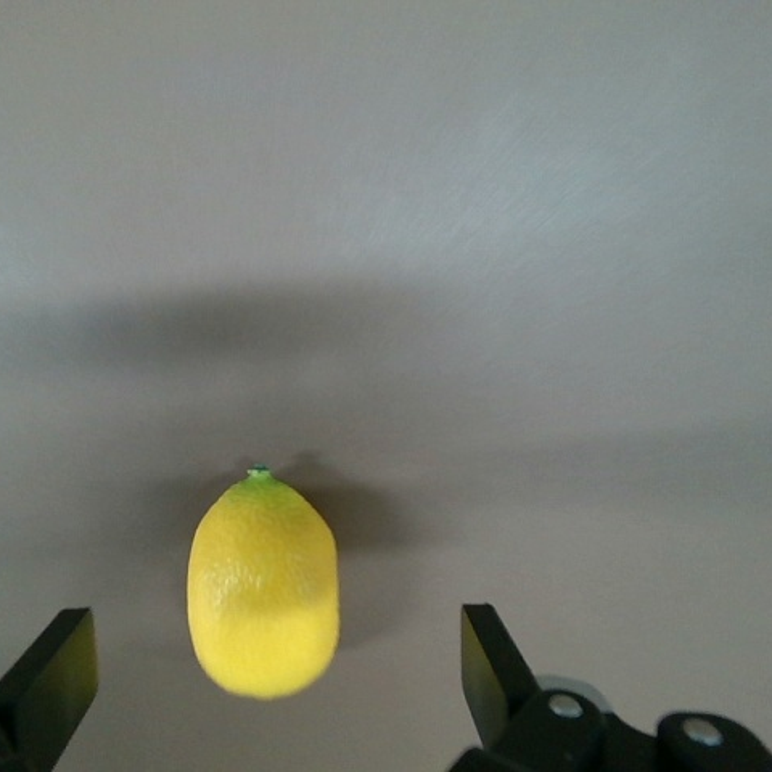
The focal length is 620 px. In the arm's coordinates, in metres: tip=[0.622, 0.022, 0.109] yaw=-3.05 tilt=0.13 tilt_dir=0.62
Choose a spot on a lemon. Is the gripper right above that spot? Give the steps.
Lemon: at (264, 562)
Where the gripper would land: (322, 476)
Error right in the image ≈ -0.015 m
Error up in the image ≈ -0.016 m
Image right, in the arm's axes = (cos(yaw), sin(yaw)) = (cos(-3.05), sin(-3.05)) = (-0.996, -0.091)
Image up, in the arm's axes = (-sin(yaw), cos(yaw)) = (0.091, -0.996)
Move = error right · image right + error up · image up = -0.015 · (-0.996, -0.091) + (-0.016) · (0.091, -0.996) = (0.013, 0.017) m
Goal = tip + move = (0.622, 0.022) + (0.013, 0.017) = (0.635, 0.039) m
Distance to move = √(0.013² + 0.017²) = 0.021 m
Lined up (within 0.02 m)? 0.021 ≥ 0.02, so no
